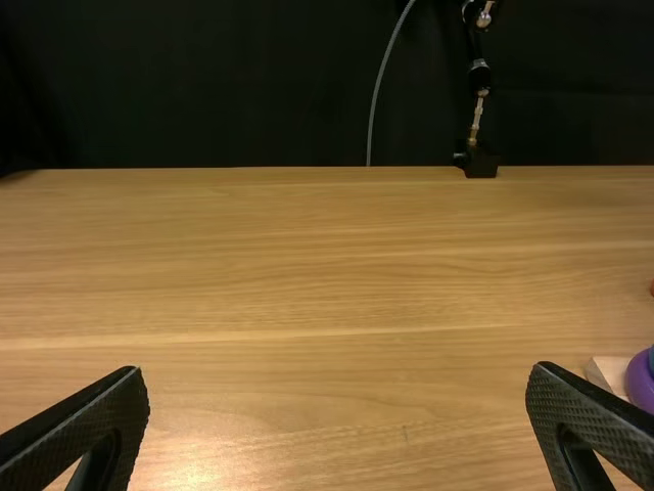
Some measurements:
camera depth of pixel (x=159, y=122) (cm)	64.3
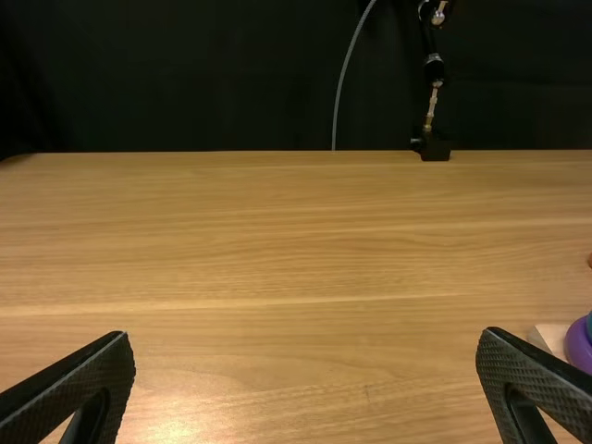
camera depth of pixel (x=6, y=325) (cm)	28.1
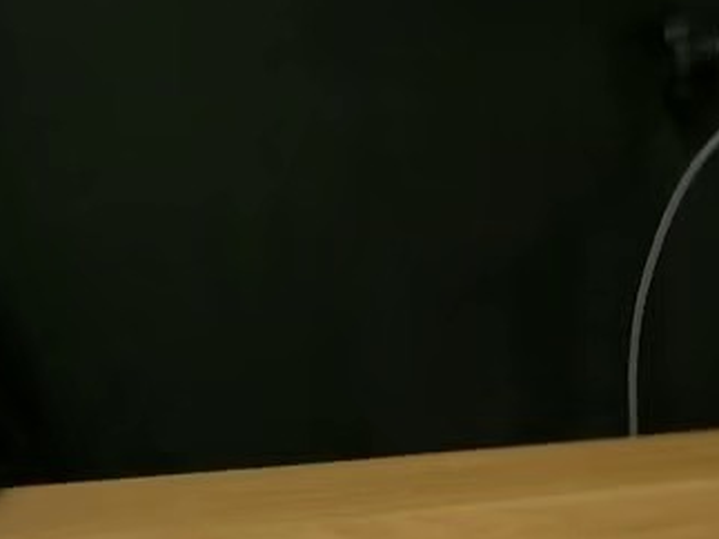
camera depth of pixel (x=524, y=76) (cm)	64.4
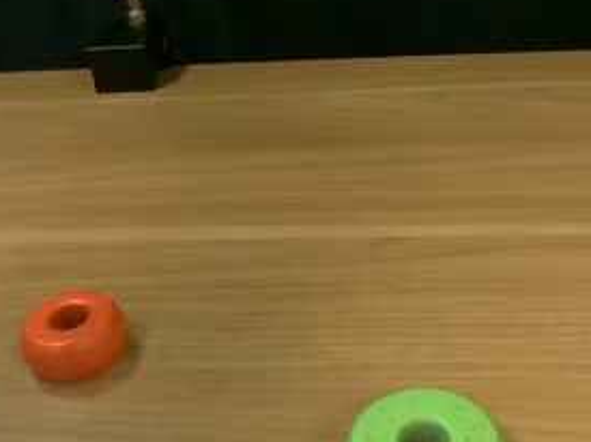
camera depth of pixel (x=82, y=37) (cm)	74.9
